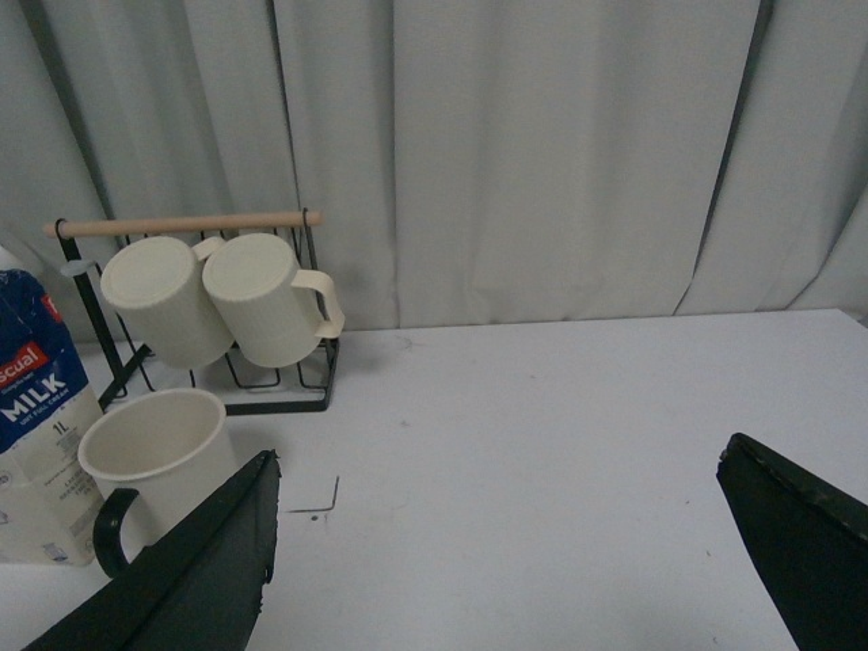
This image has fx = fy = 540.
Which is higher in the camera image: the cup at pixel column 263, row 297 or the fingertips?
the cup at pixel column 263, row 297
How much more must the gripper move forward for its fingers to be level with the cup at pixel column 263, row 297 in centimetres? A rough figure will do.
approximately 30 cm
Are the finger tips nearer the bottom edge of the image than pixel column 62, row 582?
no
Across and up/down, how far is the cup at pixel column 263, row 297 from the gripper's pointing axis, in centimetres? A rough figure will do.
14 cm to the left and 12 cm down
